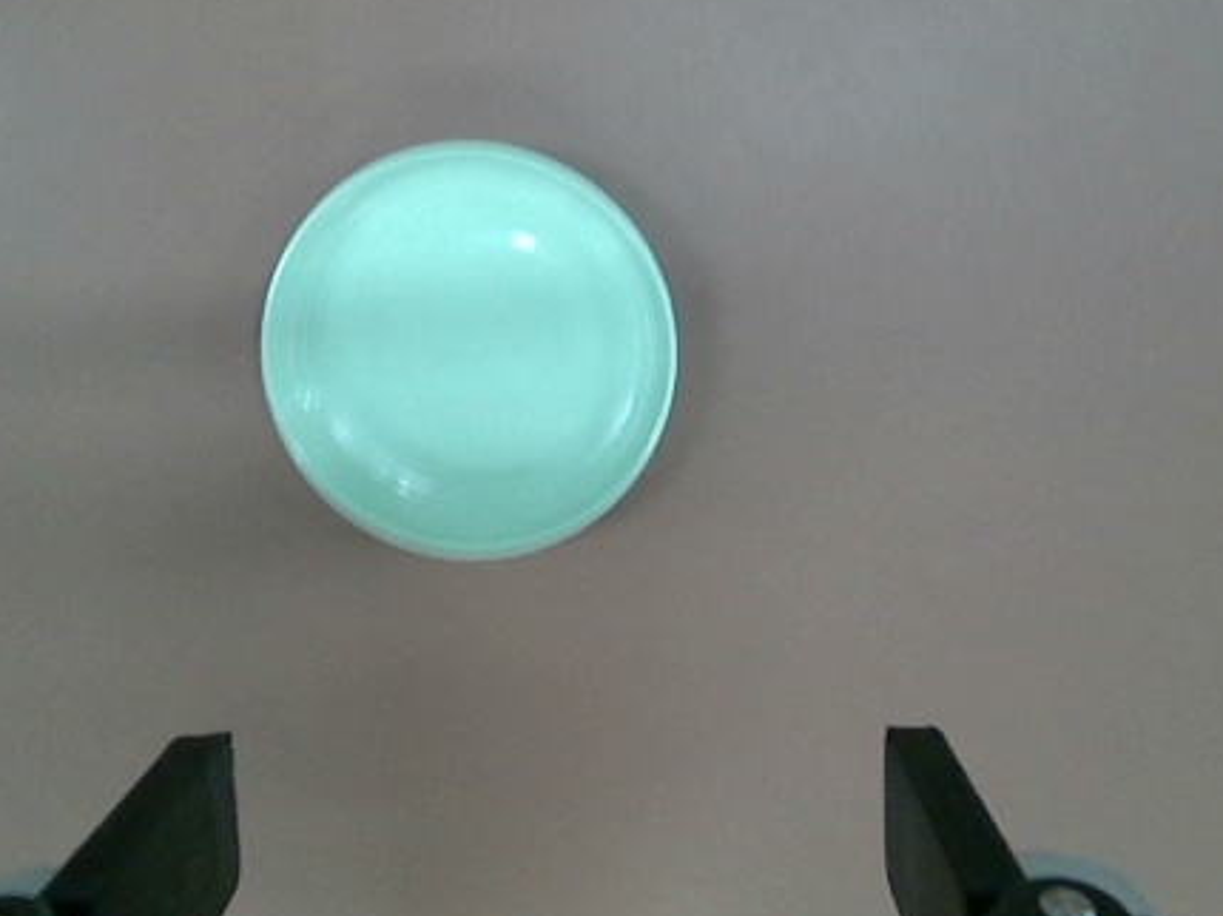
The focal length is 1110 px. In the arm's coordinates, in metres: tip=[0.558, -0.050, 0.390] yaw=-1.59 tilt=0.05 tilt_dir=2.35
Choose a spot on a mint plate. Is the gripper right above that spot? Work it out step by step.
Mint plate: pixel (467, 348)
Where the gripper would land: (630, 352)
Offset right in the picture ≈ -0.080 m
Offset up in the picture ≈ 0.002 m
Picture right, in the arm's axes = (cos(yaw), sin(yaw)) = (cos(-1.59), sin(-1.59)) = (-0.019, -1.000)
Picture up, in the arm's axes = (-sin(yaw), cos(yaw)) = (1.000, -0.019)
Move = offset right × picture right + offset up × picture up = -0.080 × (-0.019, -1.000) + 0.002 × (1.000, -0.019) = (0.004, 0.080) m
Goal = tip + move = (0.558, -0.050) + (0.004, 0.080) = (0.562, 0.030) m
Length of the move = √(0.004² + 0.080²) = 0.080 m
Lined up (within 0.02 m)? 0.080 ≥ 0.02, so no
